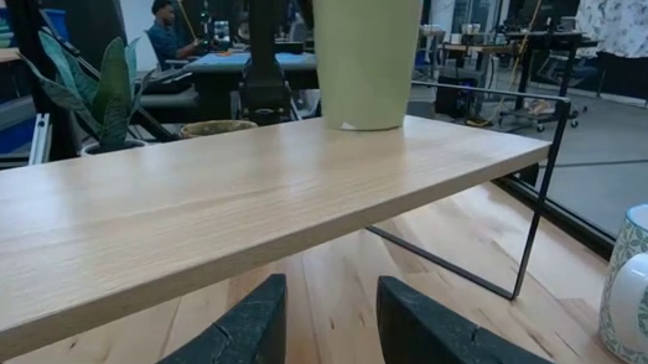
> If x were measured leftward from the right edge, which of the white patterned mug near x=643, y=301 and the image centre would have the higher x, the object or the centre?
the centre
> In a top-bottom mirrored copy of this photo, which side shows the pale handle near x=643, y=269, right or left?
right
